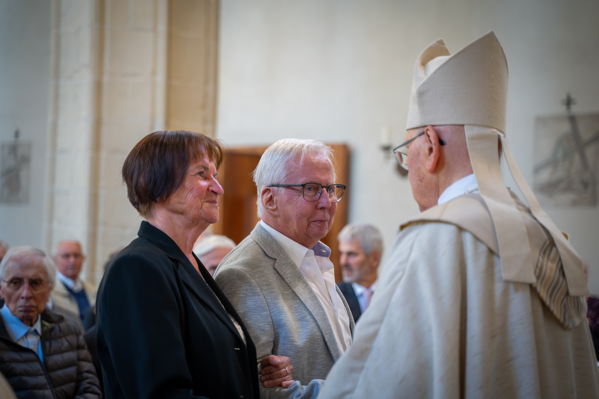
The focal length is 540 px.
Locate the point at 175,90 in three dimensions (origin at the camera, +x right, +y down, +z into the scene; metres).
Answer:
(-1.16, -1.02, 5.05)

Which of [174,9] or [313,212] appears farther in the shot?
[174,9]

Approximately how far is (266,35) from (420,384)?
26.3ft

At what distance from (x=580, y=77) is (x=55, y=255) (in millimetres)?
6245

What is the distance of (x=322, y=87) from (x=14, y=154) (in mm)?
5301

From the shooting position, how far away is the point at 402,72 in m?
7.61

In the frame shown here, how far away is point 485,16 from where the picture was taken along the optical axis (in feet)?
23.3

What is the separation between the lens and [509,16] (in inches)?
275

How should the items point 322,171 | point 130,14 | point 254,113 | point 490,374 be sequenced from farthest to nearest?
point 254,113, point 130,14, point 322,171, point 490,374

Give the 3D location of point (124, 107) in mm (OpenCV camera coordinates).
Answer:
(-1628, -859, 5023)

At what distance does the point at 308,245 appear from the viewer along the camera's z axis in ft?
7.08

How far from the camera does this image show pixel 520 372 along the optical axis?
130cm

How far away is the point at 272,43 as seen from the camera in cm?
861

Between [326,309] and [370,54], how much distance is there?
252 inches

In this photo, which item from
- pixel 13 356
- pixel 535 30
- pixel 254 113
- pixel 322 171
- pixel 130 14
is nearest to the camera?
pixel 322 171

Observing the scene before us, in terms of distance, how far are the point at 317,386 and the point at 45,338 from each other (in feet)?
6.10

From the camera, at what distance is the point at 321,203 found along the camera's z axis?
7.00ft

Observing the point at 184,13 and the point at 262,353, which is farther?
the point at 184,13

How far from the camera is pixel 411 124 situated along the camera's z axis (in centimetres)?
159

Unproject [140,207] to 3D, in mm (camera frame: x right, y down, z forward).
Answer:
(-540, 28, 1843)

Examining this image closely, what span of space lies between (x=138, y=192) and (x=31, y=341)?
163cm

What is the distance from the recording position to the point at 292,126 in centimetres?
836

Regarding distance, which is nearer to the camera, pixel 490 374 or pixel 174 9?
pixel 490 374
